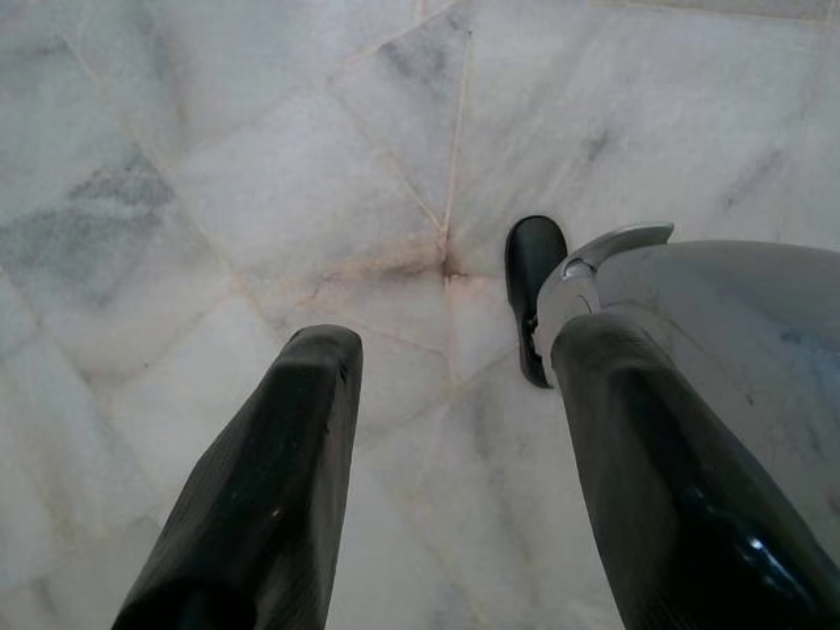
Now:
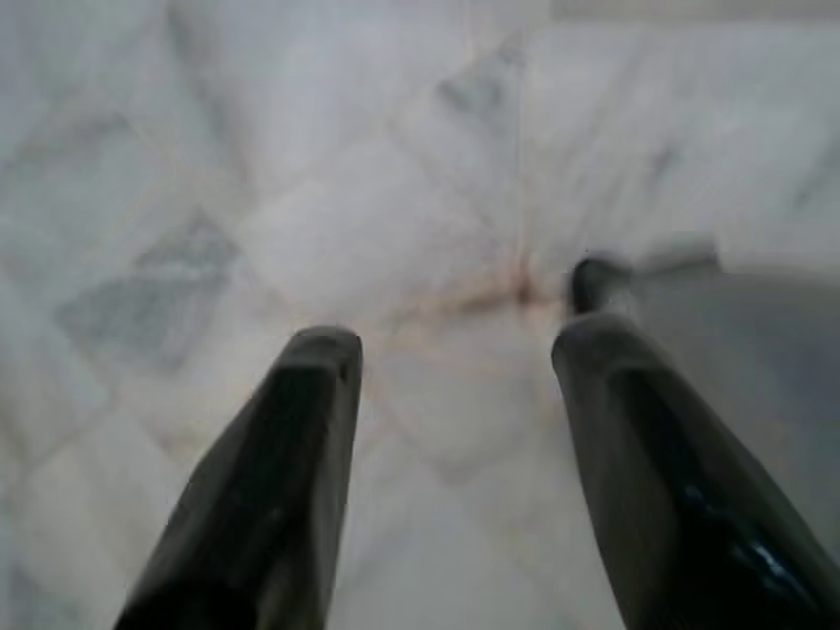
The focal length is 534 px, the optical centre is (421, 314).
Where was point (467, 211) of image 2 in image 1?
[399, 178]
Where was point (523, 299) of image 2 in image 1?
[445, 272]
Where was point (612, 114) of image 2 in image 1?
[553, 94]
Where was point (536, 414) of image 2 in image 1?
[448, 386]
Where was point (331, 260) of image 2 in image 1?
[261, 213]
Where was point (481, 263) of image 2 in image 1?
[407, 231]
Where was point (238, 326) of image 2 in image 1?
[165, 268]
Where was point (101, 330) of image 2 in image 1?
[31, 258]
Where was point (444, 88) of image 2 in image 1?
[388, 49]
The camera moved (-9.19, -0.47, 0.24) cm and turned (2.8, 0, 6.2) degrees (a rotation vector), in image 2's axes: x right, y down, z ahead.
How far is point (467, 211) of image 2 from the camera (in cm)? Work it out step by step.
Same point in image 1: (399, 178)
Lens distortion: small
Corrected for the turn = (399, 178) rotated by (-2.8, 0, -6.2) degrees = (386, 209)
Disparity in x = 386 - 467 = -81 px
Pixels from centre = 386 - 421 = -35 px
Depth = (focal length × move right - pixels from centre × move ahead) / disparity = (534 × (-9.19) - (-35) × 0.24) / (-81) = (-4907.46 - (-8.4)) / (-81) = -4899.06 / (-81) = 60.5 cm
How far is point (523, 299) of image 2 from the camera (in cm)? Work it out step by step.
Same point in image 1: (445, 272)
Lens distortion: small
Corrected for the turn = (445, 272) rotated by (-2.8, 0, -6.2) degrees = (442, 296)
Disparity in x = 442 - 523 = -81 px
Pixels from centre = 442 - 421 = 21 px
Depth = (focal length × move right - pixels from centre × move ahead) / disparity = (534 × (-9.19) - 21 × 0.24) / (-81) = (-4907.46 - 5.04) / (-81) = -4912.5 / (-81) = 60.6 cm
